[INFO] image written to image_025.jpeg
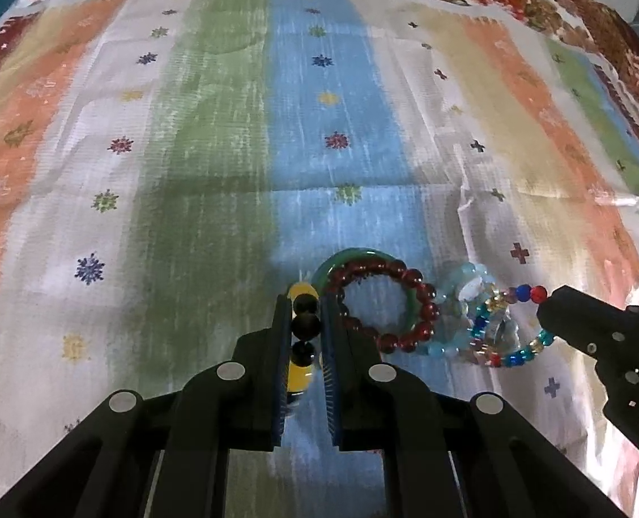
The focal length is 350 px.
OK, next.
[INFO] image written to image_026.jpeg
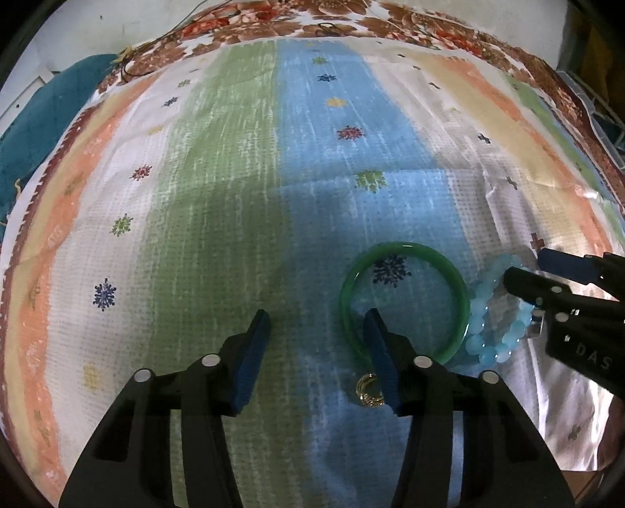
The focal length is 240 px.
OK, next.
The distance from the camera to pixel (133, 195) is 15.1 cm.
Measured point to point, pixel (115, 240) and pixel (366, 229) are 18.0 cm apart.
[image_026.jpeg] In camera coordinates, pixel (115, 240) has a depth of 13.3 cm.
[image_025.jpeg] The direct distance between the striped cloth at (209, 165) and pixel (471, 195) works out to 21.8 cm.
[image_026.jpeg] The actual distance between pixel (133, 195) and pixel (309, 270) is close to 15.9 cm.
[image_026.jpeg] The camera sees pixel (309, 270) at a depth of 12.7 cm.
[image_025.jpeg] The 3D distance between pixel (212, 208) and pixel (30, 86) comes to 29.5 cm.
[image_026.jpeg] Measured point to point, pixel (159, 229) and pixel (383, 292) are 14.8 cm apart.
